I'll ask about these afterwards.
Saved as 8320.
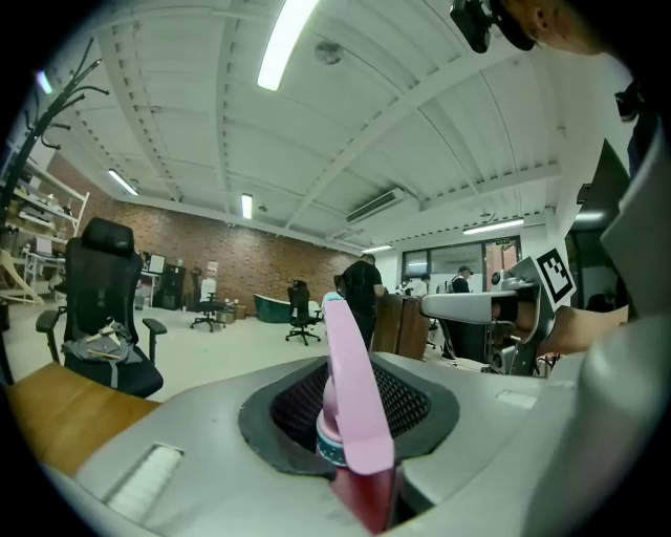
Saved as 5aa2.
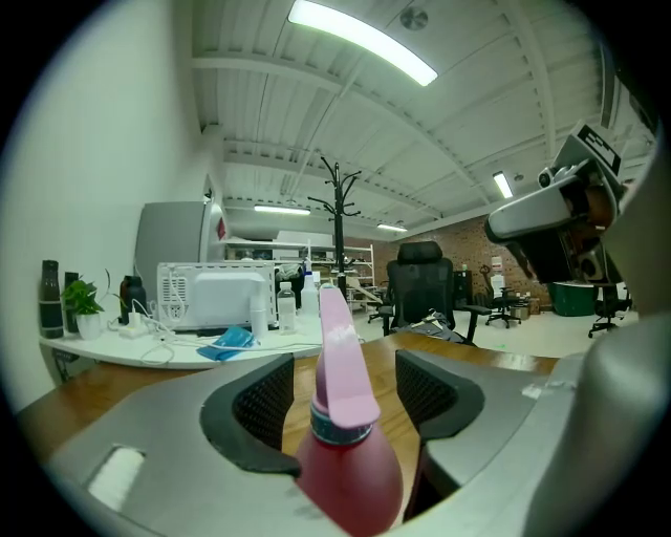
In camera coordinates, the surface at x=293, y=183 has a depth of 279cm.
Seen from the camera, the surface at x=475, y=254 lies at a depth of 324cm.
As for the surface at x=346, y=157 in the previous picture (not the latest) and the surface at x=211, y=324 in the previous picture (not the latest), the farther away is the surface at x=211, y=324 in the previous picture (not the latest).
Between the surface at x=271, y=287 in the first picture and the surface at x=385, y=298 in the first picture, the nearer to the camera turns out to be the surface at x=385, y=298 in the first picture.
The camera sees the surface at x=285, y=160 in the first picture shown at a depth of 207cm.
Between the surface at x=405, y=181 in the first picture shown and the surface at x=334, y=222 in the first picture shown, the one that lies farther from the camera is the surface at x=334, y=222 in the first picture shown.
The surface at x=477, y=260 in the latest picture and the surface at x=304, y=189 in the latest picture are 440cm apart.
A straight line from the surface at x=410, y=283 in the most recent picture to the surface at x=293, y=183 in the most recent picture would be 283cm long.
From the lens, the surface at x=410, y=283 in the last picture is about 112cm away.
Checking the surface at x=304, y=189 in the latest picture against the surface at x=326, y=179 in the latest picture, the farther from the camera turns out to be the surface at x=304, y=189 in the latest picture.
